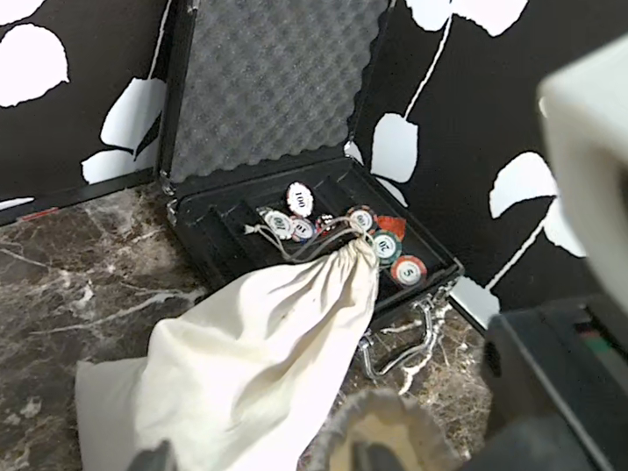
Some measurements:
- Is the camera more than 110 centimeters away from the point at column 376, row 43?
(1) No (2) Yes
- (1)
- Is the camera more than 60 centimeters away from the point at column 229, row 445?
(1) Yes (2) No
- (2)
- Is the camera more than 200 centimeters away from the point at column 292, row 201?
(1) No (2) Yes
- (1)
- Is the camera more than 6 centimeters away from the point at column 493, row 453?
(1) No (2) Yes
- (2)
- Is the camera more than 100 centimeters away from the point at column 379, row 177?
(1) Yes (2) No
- (2)
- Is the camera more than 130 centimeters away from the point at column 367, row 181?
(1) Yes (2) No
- (2)
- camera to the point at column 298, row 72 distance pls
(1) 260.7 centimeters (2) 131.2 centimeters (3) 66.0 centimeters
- (3)
